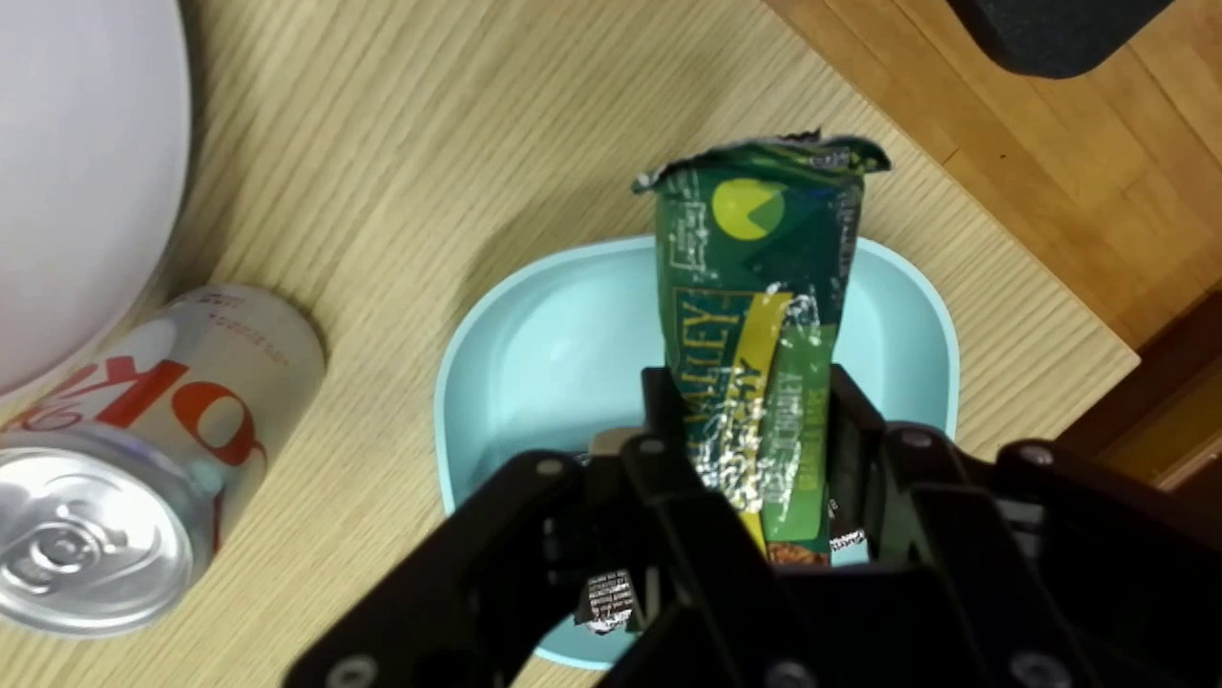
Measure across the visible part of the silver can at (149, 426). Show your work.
True size ≈ 10.9 cm
Edges: (26, 625), (238, 285)
Size in pixels = √((238 − 26)² + (625 − 285)²) = 401 px
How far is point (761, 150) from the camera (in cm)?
14.3
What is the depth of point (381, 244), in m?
0.24
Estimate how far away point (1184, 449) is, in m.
0.93
